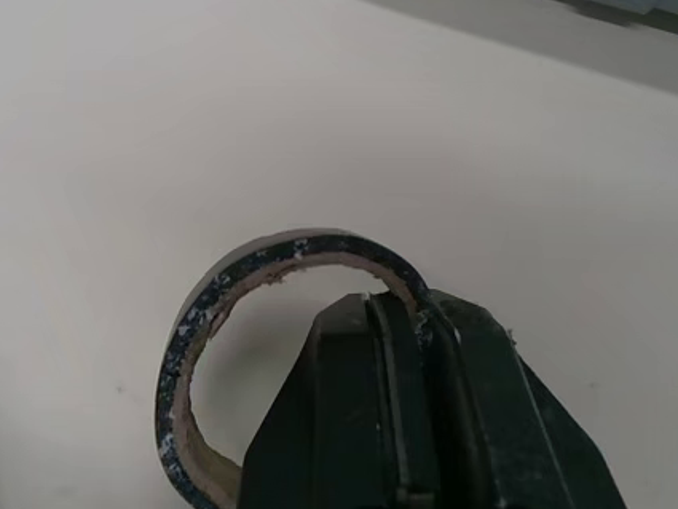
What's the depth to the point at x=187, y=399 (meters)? approx. 0.081 m
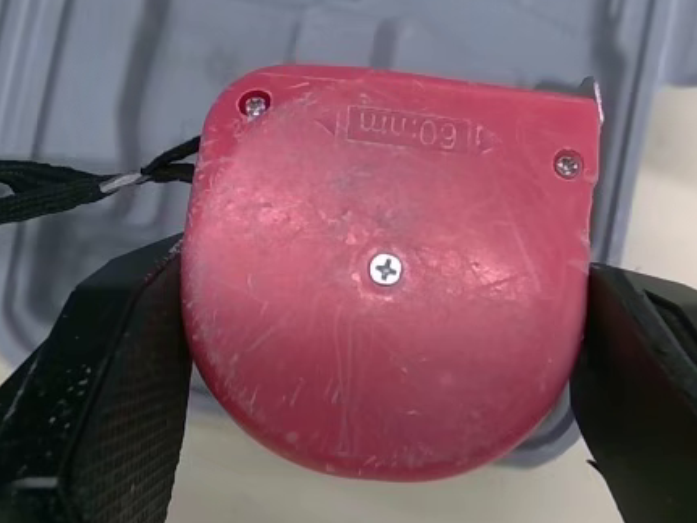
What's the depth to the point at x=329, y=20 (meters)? approx. 0.129 m
